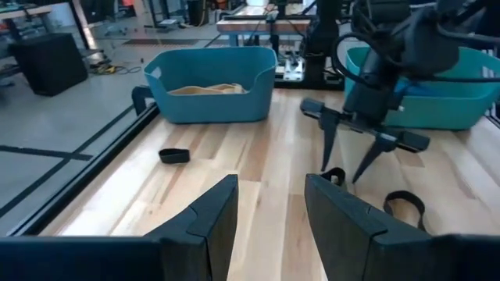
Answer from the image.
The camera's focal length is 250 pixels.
The width of the light blue basket at x=204, y=67 is 0.248 m.
The light blue basket at x=204, y=67 sits 0.645 m from the camera.
